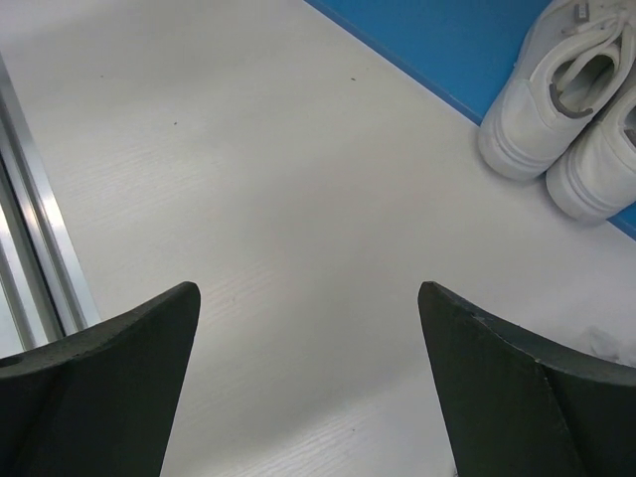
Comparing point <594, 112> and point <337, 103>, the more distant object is point <337, 103>.
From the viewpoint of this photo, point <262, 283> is 32.7 cm away.
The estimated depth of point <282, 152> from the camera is 35.6 cm.
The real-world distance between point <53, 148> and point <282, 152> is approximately 20.4 cm.
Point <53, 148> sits 34.2 cm from the camera.
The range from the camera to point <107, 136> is 34.8 cm.
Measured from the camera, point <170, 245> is 32.9 cm away.
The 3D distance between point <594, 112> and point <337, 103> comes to 21.1 cm.
